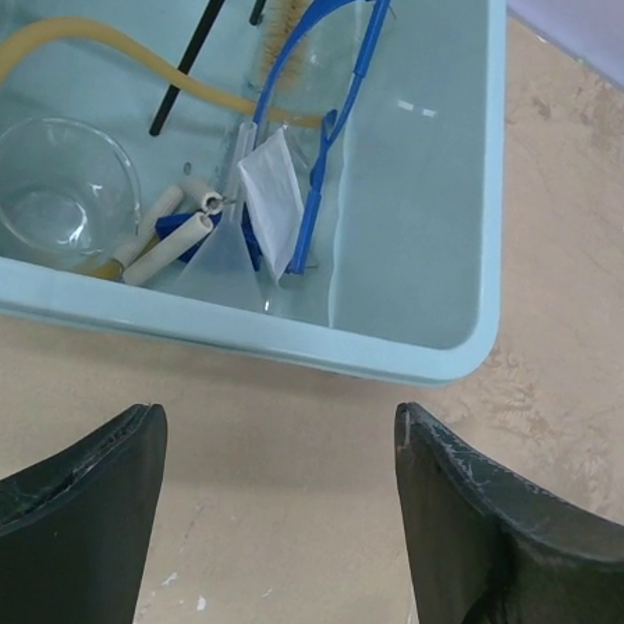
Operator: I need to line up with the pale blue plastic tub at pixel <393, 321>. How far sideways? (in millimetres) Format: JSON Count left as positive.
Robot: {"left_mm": -46}
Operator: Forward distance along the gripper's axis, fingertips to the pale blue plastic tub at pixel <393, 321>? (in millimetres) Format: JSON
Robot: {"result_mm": 103}
